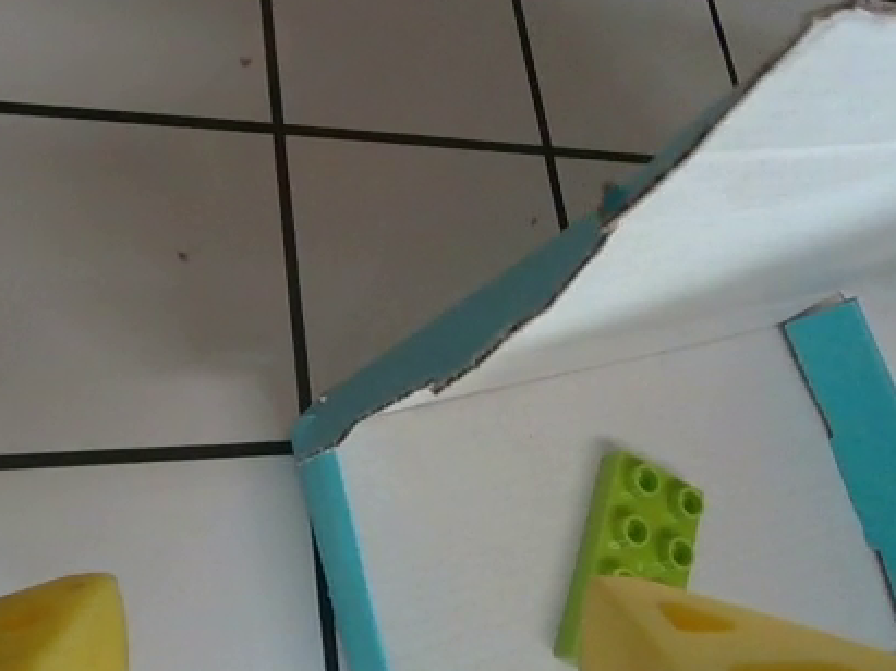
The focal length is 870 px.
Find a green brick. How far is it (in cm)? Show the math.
Pixel: (644, 510)
Edges: (580, 553), (688, 580)
Span in pixels = sqrt((688 - 580)**2 + (580 - 553)**2) = 111 px
Actual span ~ 3.4 cm
Depth = focal length * actual span / span in pixels = 870 * 3.4 / 111 = 26.6 cm
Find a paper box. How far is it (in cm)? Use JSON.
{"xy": [873, 166], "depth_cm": 13.0}
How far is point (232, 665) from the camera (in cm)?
21.5
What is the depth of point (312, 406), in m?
0.24
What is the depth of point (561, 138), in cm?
31.1
